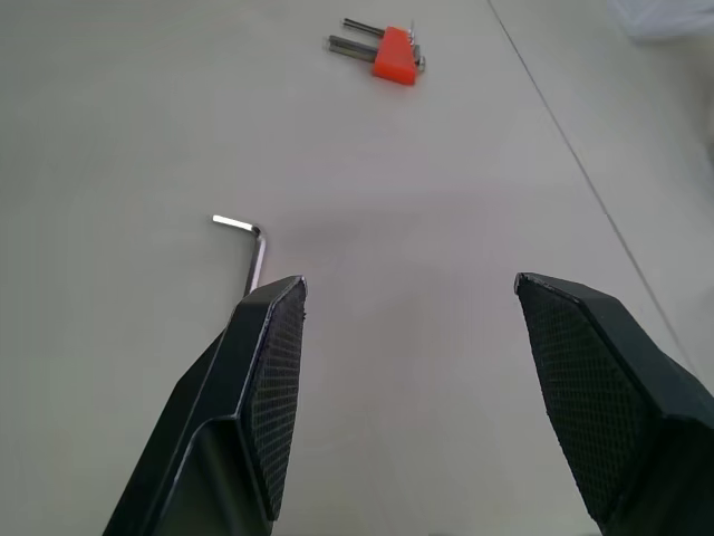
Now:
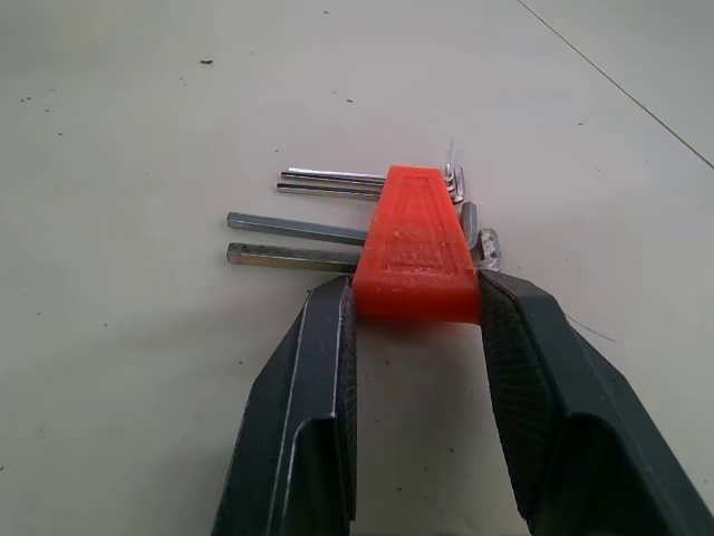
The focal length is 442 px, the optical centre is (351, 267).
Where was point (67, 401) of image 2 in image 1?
[250, 95]
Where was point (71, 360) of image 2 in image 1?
[248, 84]
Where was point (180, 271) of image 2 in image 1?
[278, 66]
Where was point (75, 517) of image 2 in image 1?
[259, 121]
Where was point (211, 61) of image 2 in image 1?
out of view
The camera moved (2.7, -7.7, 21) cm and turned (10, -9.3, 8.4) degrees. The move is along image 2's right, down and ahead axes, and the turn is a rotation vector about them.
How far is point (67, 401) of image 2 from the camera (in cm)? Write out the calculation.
In image 1: (250, 95)
Lens distortion: small
With the camera's turn undone = (250, 95) rotated by (-10, 9.3, -8.4) degrees = (310, 192)
Parallax in x = 310 - 67 = 243 px
Pixels from centre = 310 - 351 = -41 px
Depth = (focal length × move right - pixels from centre × move ahead) / parallax = (442 × 2.7 - (-41) × 21) / 243 = (1193.4 - (-861)) / 243 = 2054.4 / 243 = 8.5 cm
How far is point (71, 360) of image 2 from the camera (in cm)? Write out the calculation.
In image 1: (248, 84)
Lens distortion: small
With the camera's turn undone = (248, 84) rotated by (-10, 9.3, -8.4) degrees = (307, 183)
Parallax in x = 307 - 71 = 236 px
Pixels from centre = 307 - 351 = -44 px
Depth = (focal length × move right - pixels from centre × move ahead) / parallax = (442 × 2.7 - (-44) × 21) / 236 = (1193.4 - (-924)) / 236 = 2117.4 / 236 = 9.0 cm
